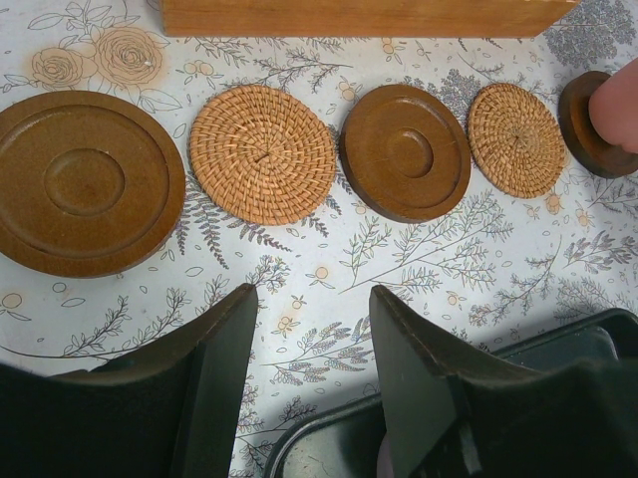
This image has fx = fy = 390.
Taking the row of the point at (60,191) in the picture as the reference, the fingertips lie below it.
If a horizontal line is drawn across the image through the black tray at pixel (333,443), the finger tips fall above it.
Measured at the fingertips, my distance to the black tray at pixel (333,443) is 146mm.
